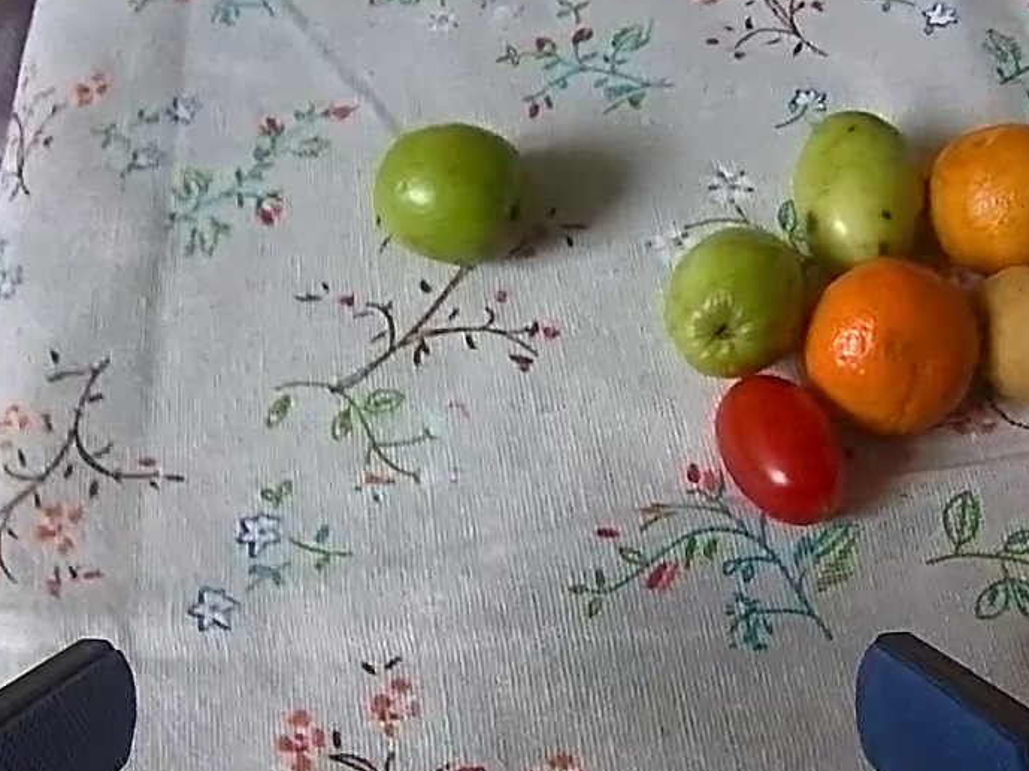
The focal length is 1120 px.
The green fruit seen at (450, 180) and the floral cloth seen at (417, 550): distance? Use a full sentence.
distance from the green fruit seen at (450, 180) to the floral cloth seen at (417, 550) is roughly 2.9 inches
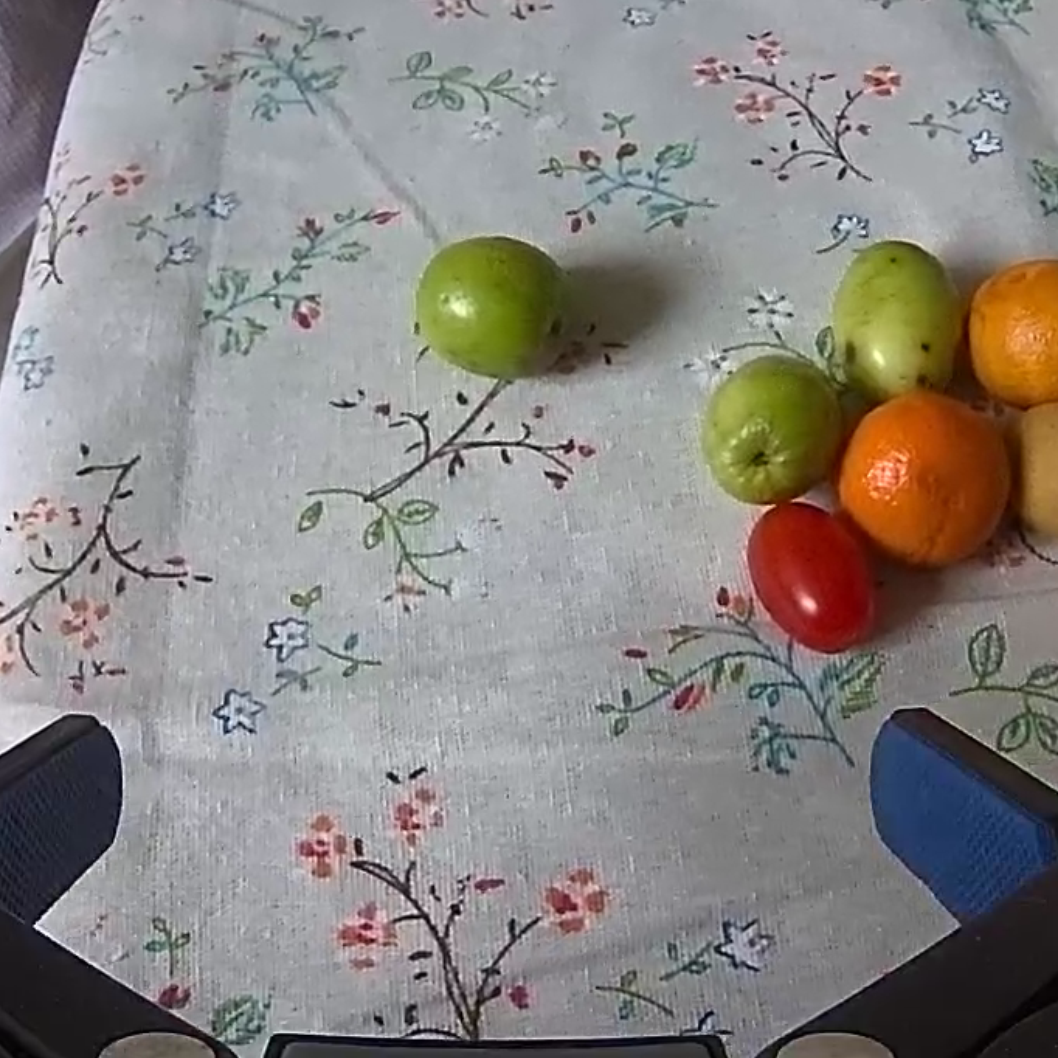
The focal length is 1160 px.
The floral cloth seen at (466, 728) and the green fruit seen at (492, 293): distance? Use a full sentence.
distance from the floral cloth seen at (466, 728) to the green fruit seen at (492, 293) is roughly 3.3 inches
